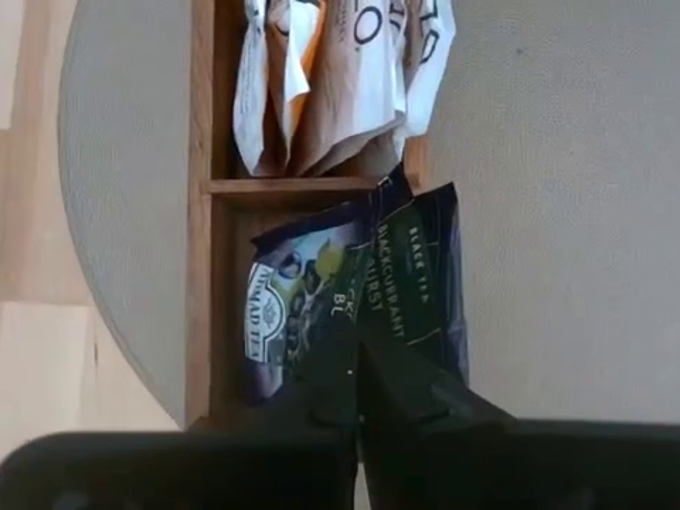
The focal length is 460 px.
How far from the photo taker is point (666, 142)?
200 millimetres

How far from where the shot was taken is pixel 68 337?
0.19 meters

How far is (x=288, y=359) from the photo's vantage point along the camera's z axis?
142 millimetres

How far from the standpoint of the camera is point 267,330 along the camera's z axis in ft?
0.48

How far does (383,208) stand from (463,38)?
0.12 meters

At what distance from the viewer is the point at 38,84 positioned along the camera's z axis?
0.20 metres

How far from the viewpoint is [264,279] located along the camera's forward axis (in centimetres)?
14.7

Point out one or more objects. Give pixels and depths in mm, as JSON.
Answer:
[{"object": "dark blue packet", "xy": [425, 285], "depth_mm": 121}]

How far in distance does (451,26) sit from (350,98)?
3.2 centimetres

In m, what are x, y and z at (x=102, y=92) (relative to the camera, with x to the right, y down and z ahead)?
(-0.108, -0.074, 0.201)

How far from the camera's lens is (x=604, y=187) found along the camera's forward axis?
0.20 m

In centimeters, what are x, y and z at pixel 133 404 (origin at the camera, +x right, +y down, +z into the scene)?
(-8.8, 6.4, 18.9)

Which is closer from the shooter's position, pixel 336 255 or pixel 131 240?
pixel 336 255

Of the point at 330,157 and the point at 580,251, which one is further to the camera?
the point at 580,251

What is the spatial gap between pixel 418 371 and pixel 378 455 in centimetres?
1.7

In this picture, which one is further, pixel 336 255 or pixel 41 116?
pixel 41 116

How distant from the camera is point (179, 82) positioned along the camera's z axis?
0.20 m

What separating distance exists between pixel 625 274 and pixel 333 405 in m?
0.18
